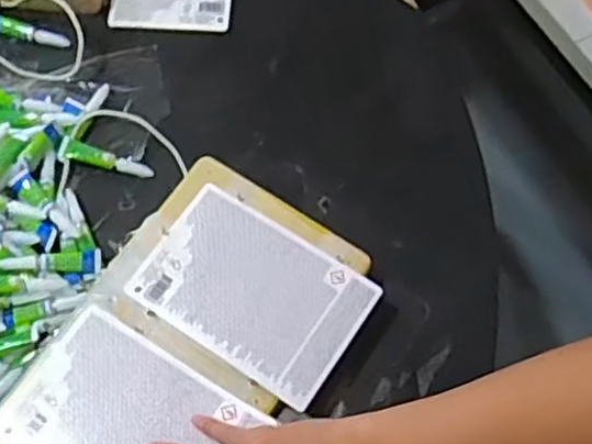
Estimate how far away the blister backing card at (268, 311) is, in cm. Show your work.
Opposite edges: (164, 231), (345, 352)
Physical size ≈ 17.1 cm
Size in the image = √((345 − 164)² + (352 − 231)²) = 218 px
Focal length ≈ 740 px
Distance from the camera = focal length × physical size / size in the image = 740 × 17.1 / 218 = 58.0 cm
